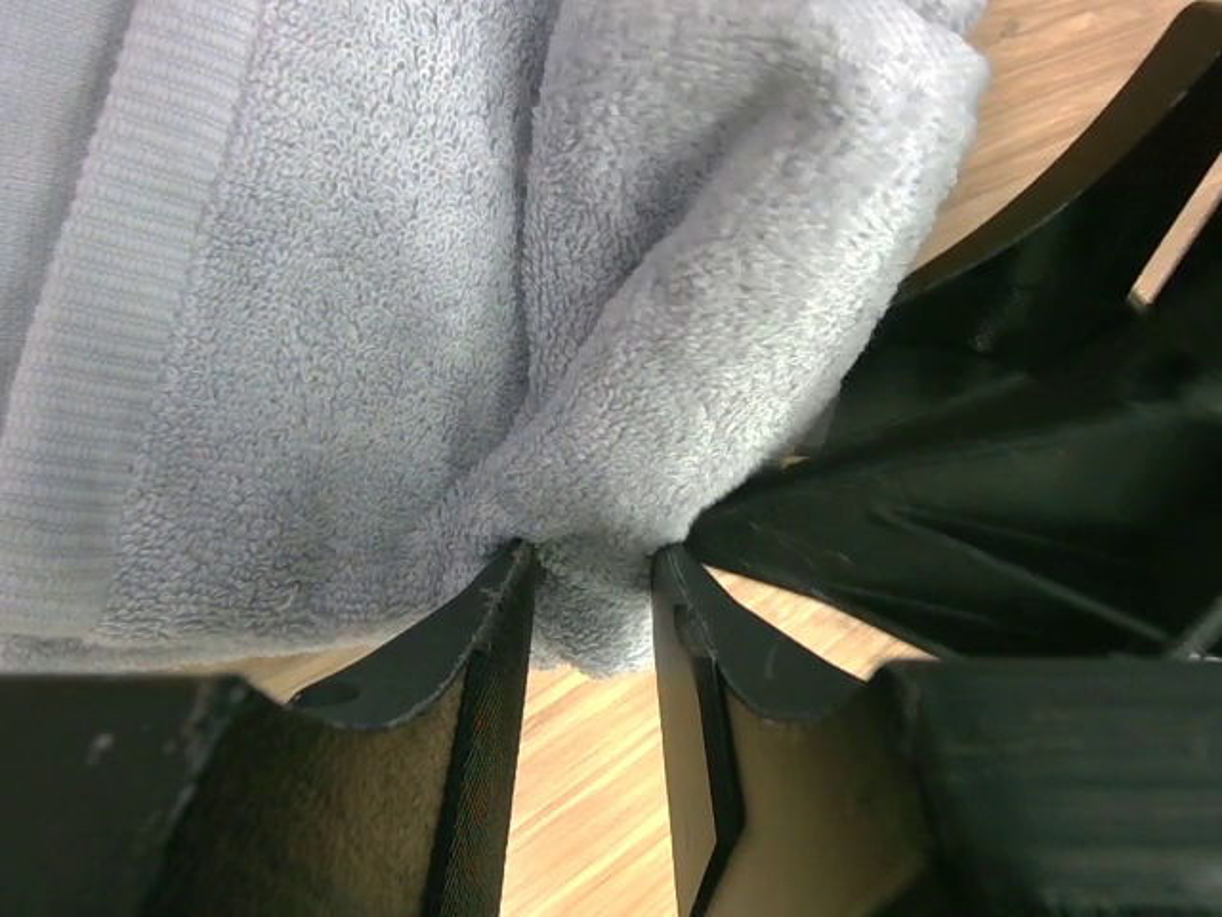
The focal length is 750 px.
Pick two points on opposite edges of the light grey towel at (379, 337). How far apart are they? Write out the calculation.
True size ~ 14.0 cm
Endpoints: (25, 337), (867, 337)
Apparent size = 867 - 25 = 842 px
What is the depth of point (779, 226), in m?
0.116
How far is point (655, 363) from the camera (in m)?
0.127
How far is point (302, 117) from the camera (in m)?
0.128
